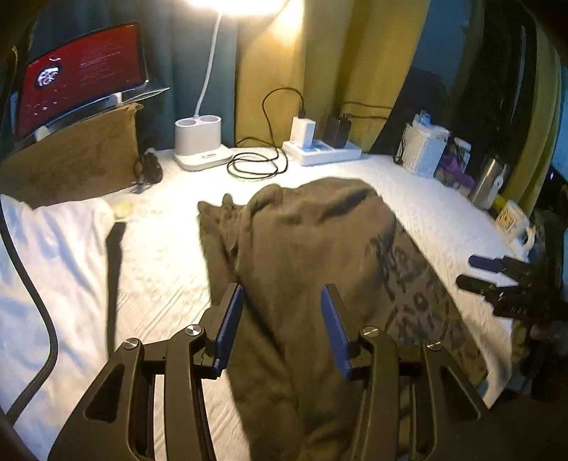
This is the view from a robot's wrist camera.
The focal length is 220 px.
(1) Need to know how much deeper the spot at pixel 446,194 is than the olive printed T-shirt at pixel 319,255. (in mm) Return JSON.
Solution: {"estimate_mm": 226}
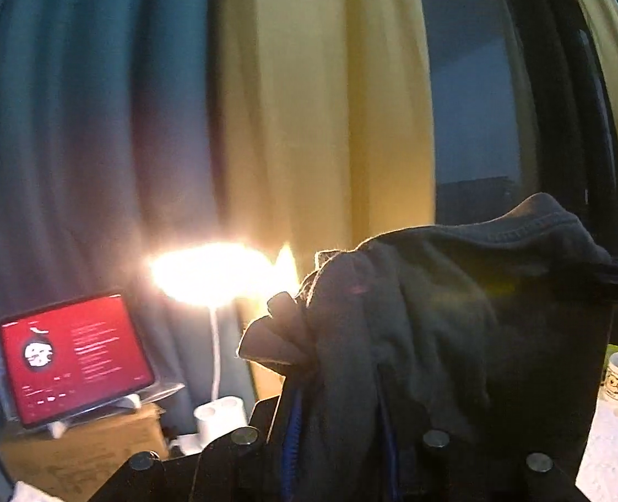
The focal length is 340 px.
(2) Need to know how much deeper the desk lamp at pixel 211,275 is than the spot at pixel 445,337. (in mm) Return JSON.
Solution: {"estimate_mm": 339}
